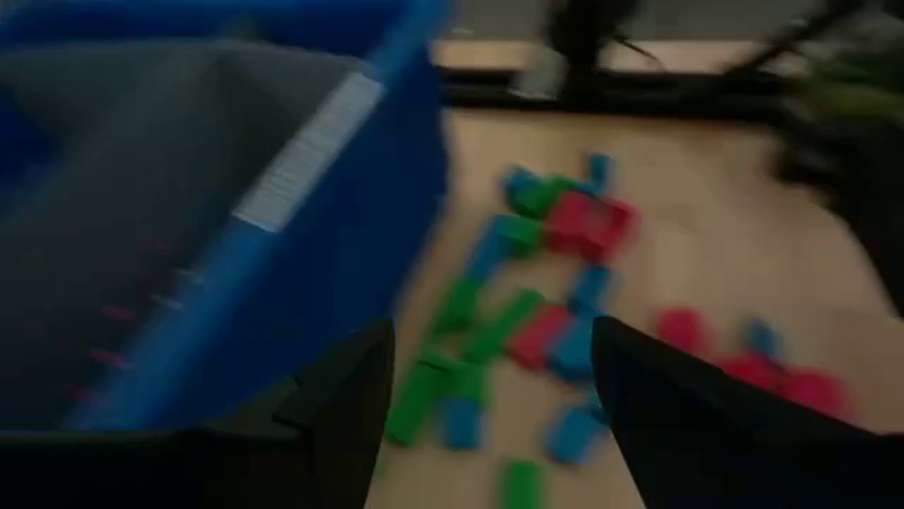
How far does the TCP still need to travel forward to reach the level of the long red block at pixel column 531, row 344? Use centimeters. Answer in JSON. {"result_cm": 24.4}
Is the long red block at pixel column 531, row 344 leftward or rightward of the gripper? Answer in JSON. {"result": "right"}
